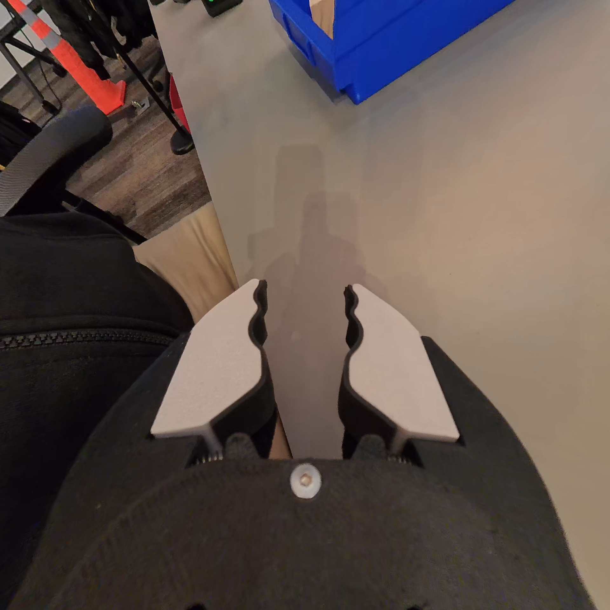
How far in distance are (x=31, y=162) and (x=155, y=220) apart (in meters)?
1.344

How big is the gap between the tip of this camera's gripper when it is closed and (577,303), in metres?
0.167

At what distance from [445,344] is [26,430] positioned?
0.243m

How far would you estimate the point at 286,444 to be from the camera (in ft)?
0.644

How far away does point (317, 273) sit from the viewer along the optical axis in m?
0.226

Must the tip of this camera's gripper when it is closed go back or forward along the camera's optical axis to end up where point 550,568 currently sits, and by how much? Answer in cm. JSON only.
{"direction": "back", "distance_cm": 10.1}

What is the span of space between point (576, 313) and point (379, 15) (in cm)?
26.9

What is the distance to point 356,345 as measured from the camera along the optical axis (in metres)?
0.087

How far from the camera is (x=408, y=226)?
210 mm

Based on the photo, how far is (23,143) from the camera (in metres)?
1.095

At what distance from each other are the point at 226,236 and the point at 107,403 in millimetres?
184

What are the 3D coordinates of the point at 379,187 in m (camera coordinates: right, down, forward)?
(0.067, -0.106, 0.231)

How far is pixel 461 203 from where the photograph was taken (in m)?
0.201

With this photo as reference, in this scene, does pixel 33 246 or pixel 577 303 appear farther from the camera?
pixel 33 246

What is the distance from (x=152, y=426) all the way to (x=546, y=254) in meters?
0.234

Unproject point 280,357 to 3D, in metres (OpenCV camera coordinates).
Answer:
(-0.020, 0.044, 0.213)

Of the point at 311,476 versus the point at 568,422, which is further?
the point at 568,422

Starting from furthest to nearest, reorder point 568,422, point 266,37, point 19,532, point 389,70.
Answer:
point 266,37 > point 389,70 > point 568,422 > point 19,532

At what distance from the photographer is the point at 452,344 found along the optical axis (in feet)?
0.568

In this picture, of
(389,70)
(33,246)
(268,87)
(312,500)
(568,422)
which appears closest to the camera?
(312,500)

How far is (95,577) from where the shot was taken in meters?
0.038

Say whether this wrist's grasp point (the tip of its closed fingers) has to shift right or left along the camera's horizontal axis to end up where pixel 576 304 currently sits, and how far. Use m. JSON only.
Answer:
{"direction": "right", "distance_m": 0.166}

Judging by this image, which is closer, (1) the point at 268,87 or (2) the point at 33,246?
(2) the point at 33,246

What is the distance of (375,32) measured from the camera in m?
0.219

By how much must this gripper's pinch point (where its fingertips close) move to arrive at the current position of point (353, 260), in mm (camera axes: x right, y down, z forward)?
(41, -27, 74)

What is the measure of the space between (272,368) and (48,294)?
0.160 meters

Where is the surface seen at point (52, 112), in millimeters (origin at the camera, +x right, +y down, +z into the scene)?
(-2502, -1903, 2536)
